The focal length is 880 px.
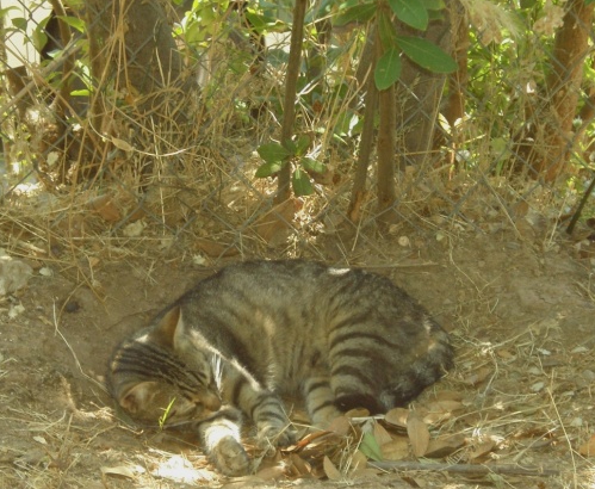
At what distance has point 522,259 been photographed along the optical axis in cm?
503

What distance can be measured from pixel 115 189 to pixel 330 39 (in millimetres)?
1565

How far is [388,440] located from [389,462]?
0.23 metres

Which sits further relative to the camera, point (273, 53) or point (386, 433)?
point (273, 53)

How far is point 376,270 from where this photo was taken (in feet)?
16.7

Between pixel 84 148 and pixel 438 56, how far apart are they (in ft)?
7.21

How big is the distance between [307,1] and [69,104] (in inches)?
57.4

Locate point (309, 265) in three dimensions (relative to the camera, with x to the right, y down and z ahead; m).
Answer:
(0.07, 0.12, 4.92)

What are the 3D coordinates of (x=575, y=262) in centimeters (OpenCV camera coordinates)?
(160, 11, 506)

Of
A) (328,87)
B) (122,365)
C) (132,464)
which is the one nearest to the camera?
(132,464)

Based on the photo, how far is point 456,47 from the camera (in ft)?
16.6

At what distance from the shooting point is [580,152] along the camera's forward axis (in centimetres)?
580

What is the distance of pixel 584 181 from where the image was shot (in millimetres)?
5924

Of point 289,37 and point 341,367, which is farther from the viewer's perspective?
point 289,37

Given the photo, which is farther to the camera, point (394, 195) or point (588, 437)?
point (394, 195)

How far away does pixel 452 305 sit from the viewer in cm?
492

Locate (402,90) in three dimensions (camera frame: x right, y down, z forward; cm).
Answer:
(60, -89, 509)

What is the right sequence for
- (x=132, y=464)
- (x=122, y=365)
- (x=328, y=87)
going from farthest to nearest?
1. (x=328, y=87)
2. (x=122, y=365)
3. (x=132, y=464)

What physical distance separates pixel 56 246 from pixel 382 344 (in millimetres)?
1827

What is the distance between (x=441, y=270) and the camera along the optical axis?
5055 mm

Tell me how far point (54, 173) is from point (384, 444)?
8.46 ft

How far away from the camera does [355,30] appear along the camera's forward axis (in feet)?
15.6

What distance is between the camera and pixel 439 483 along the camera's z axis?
11.2ft
